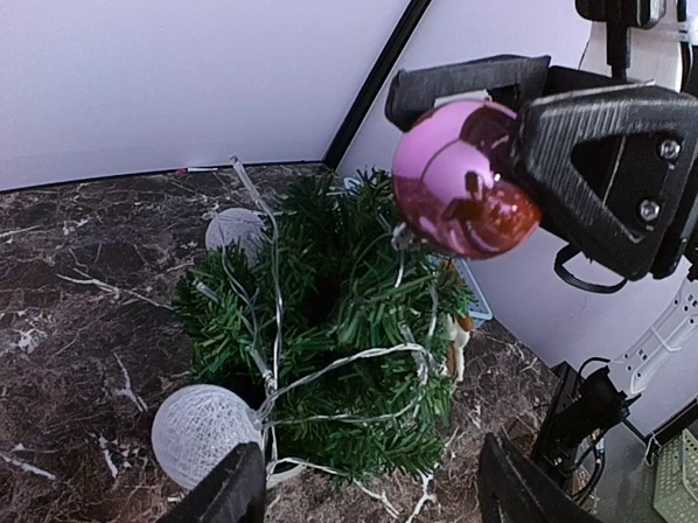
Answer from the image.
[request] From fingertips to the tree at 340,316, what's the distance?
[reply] 0.086 m
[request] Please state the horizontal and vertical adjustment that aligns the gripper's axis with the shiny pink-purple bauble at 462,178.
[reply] right 0.022 m and up 0.063 m
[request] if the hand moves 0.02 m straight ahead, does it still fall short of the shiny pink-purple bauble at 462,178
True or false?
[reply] true
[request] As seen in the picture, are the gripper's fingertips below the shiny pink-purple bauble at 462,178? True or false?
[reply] true
